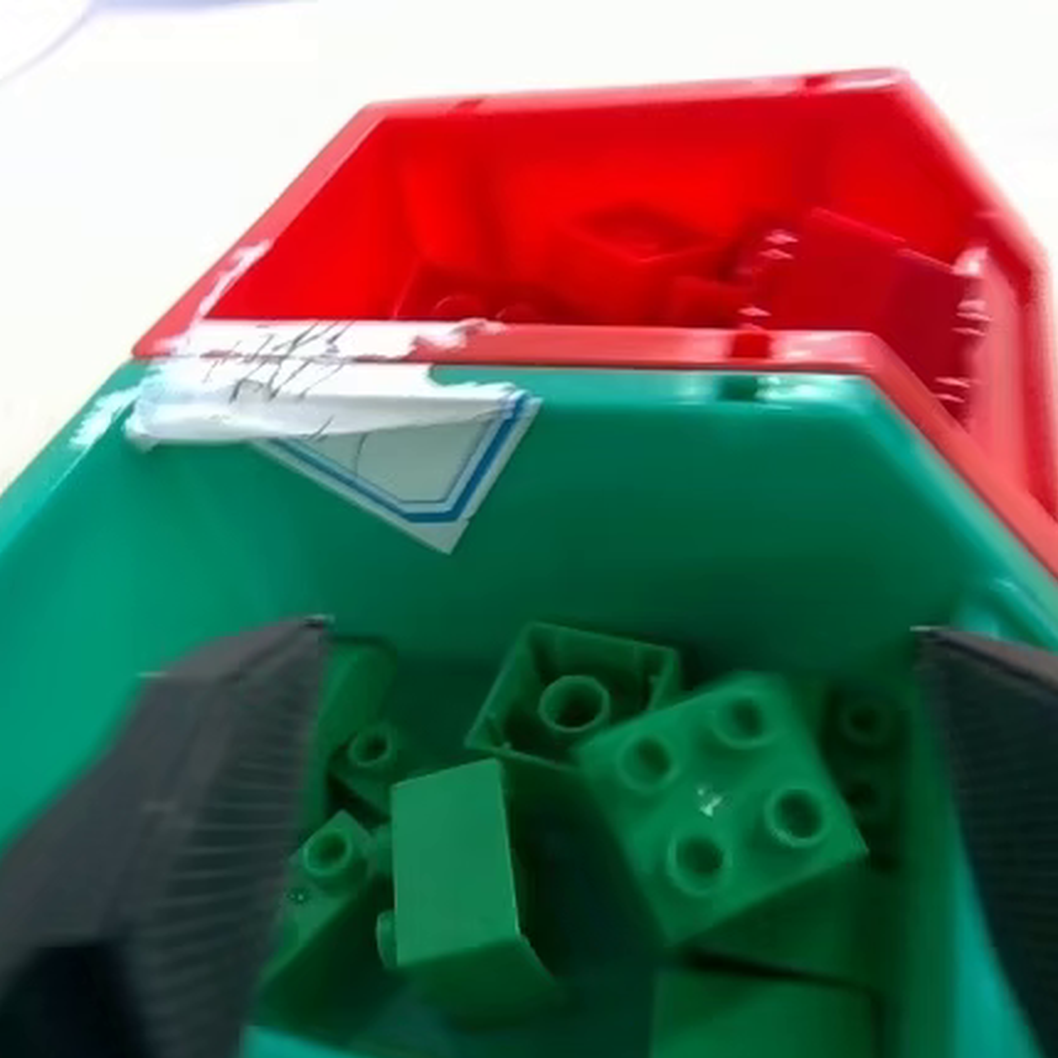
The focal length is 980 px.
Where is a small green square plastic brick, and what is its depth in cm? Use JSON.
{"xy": [721, 807], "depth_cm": 15.0}
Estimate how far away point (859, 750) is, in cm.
16.5
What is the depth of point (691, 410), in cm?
14.7
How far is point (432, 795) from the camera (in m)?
0.17
